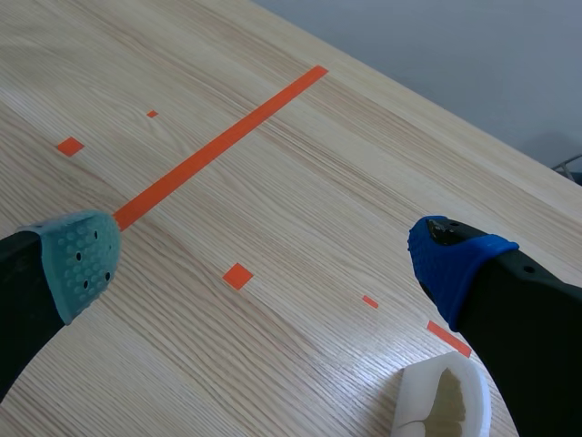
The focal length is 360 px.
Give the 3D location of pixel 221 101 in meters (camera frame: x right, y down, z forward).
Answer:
(-0.092, -0.141, 0.435)

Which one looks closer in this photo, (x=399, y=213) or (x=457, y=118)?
(x=399, y=213)

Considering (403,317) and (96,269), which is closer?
(96,269)

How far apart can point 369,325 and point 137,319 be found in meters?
0.20

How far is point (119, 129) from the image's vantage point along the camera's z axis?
380 mm

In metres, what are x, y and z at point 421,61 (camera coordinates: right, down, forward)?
(0.393, -0.489, 1.114)

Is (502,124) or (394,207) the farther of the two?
(502,124)

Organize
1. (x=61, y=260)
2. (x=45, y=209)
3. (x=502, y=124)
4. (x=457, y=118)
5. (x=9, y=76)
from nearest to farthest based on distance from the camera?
(x=61, y=260) → (x=45, y=209) → (x=9, y=76) → (x=457, y=118) → (x=502, y=124)

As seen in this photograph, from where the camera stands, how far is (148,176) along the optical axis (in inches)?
13.99

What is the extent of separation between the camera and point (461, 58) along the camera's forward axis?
1.08 metres

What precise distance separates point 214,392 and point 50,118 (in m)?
0.32

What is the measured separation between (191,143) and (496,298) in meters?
0.36

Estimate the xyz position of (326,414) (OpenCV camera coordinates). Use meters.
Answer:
(0.022, 0.152, 0.271)

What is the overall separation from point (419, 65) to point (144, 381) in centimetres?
116.8

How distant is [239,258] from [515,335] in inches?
10.68

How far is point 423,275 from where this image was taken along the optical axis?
106mm

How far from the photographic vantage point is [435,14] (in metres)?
0.98

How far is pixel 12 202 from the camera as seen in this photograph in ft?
1.02

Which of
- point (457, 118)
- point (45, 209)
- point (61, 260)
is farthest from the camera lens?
point (457, 118)

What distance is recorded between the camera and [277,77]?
0.48 m

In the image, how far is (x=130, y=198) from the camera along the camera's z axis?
33.8cm

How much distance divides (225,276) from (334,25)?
0.99 meters

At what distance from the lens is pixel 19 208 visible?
31.0cm
